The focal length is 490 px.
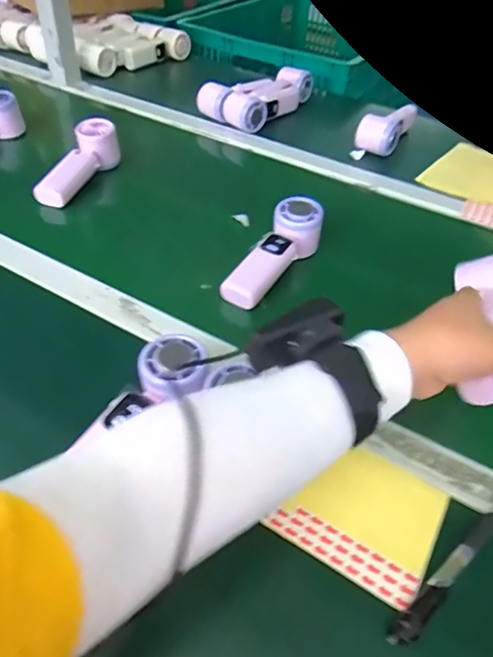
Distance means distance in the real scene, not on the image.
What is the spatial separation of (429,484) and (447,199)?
19.57 inches

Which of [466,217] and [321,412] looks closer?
[321,412]

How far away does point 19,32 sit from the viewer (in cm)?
104.4

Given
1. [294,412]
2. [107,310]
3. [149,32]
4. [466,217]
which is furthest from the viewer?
[149,32]

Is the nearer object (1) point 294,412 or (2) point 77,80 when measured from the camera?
(1) point 294,412

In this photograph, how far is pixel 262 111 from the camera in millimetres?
839

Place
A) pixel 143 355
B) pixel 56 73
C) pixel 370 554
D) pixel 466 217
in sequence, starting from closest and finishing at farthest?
pixel 370 554 < pixel 143 355 < pixel 466 217 < pixel 56 73

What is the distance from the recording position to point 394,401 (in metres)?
0.315

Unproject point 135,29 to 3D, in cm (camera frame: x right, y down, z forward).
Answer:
(-25.1, -68.0, 111.2)

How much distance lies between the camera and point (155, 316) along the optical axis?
1.682 feet

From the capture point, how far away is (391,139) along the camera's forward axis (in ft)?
2.636

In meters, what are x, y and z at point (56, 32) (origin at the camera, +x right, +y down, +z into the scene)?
(-0.345, -0.537, 0.887)

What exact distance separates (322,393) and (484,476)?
7.79 inches

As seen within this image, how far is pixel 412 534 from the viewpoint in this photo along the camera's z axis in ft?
1.197

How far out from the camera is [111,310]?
52.2cm

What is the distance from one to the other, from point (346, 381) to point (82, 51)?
0.957m

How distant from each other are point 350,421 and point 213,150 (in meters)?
0.727

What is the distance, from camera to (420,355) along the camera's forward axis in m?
0.333

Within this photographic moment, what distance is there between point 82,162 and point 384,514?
23.19 inches

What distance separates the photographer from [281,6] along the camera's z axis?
4.742 ft

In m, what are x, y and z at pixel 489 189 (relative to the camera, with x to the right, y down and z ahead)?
(0.376, -0.215, 0.758)

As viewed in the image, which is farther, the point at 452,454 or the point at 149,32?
the point at 149,32

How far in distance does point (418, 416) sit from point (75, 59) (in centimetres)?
93.8
